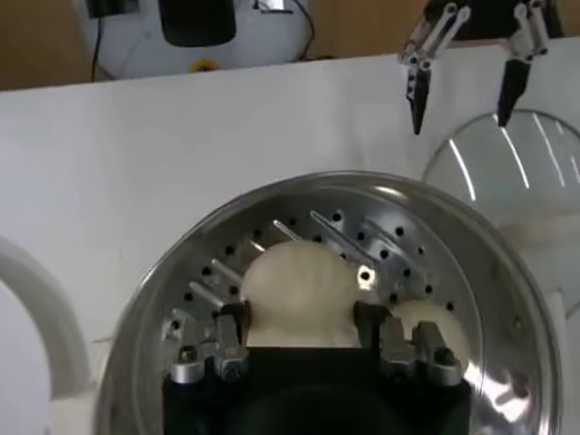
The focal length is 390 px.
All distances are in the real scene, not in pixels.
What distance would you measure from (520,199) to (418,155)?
148mm

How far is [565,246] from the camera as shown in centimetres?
51.2

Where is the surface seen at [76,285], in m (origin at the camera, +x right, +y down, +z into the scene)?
(-0.230, 0.073, 0.409)

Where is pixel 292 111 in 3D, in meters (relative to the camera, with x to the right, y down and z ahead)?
(0.002, -0.121, 0.446)

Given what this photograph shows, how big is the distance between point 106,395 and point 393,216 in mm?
231

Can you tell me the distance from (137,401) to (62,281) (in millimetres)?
211

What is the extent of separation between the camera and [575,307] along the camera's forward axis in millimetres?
514

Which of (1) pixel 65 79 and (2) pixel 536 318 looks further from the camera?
(1) pixel 65 79

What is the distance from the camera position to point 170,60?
36.02 inches

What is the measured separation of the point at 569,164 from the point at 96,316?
1.995 ft

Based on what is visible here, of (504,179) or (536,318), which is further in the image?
(504,179)

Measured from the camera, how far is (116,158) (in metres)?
0.413

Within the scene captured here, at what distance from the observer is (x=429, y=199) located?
9.56 inches

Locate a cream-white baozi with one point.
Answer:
[301, 293]

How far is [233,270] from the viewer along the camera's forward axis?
28.9 centimetres

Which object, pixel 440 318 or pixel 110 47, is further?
pixel 110 47

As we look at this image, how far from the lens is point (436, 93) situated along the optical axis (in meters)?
0.477

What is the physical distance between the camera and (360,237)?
0.312 meters
